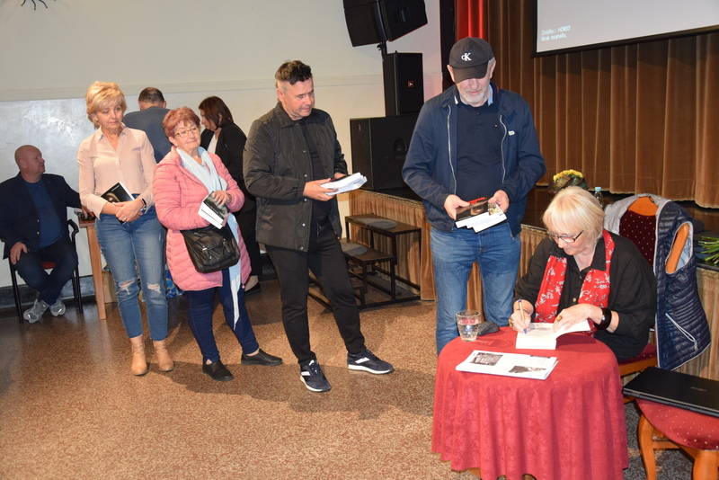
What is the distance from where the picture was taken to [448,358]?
2096mm

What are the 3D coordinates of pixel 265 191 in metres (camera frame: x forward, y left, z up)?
(2.95, 0.43, 0.22)

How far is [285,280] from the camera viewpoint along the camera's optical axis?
123 inches

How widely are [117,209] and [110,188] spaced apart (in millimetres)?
164

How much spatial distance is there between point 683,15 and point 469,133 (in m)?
2.21

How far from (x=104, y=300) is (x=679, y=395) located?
4330 millimetres

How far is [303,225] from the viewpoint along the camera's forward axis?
3.01 meters

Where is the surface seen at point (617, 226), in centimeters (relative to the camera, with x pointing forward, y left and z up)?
(275, -109, 6)

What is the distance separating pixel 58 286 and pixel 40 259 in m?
0.24

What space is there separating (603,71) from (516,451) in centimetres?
380

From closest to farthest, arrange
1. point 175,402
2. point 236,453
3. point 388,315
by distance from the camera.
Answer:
point 236,453
point 175,402
point 388,315

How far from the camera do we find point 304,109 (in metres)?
2.93

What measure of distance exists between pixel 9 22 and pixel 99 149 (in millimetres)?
2763

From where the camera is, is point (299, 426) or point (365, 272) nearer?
point (299, 426)

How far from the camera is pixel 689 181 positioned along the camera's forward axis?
439cm

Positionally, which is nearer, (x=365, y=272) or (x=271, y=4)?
(x=365, y=272)

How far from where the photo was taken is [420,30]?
6422mm

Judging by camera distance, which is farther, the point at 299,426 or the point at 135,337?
the point at 135,337

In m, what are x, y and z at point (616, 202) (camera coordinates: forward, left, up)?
(2.81, -1.12, 0.16)

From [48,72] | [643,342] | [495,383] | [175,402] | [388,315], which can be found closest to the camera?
[495,383]

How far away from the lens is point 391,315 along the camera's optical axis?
446cm

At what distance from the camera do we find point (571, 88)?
5203 mm

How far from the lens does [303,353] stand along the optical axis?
3.30 m
